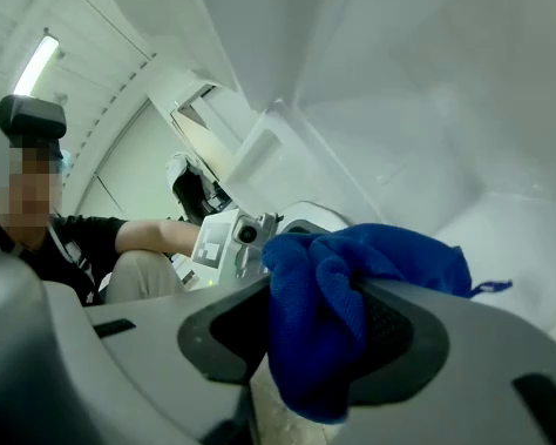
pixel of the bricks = not in the image
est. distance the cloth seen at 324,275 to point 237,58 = 6 inches
